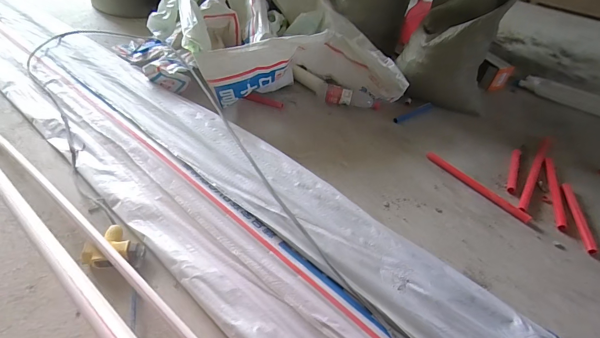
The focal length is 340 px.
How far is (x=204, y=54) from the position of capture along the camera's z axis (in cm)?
102.9

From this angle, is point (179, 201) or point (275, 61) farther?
point (275, 61)

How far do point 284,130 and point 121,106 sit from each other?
499mm

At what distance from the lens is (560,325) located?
2.131 feet

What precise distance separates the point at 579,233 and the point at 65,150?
1332 millimetres

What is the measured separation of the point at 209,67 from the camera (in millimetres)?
1040

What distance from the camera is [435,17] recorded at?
3.675 ft

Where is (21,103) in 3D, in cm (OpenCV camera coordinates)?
(-89.5, -21.0, 108.0)

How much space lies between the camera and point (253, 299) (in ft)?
2.07

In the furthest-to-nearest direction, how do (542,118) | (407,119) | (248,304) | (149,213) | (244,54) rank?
(542,118) > (407,119) > (244,54) > (149,213) > (248,304)

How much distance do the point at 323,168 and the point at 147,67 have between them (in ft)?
2.14

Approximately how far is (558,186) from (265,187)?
2.633 ft

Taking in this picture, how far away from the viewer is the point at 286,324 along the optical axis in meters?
0.60

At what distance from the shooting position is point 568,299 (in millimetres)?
673

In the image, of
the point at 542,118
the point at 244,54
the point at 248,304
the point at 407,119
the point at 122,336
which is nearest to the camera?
the point at 122,336

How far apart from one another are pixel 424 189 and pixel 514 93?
0.87m

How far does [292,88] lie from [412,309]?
88.2 cm

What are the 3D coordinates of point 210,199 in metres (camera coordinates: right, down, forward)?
(-0.207, 0.071, 0.778)

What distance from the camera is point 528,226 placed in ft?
2.65

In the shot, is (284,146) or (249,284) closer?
(249,284)

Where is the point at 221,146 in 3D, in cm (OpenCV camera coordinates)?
(-20.5, -6.0, 88.1)

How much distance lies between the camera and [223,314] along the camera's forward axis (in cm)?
60.3
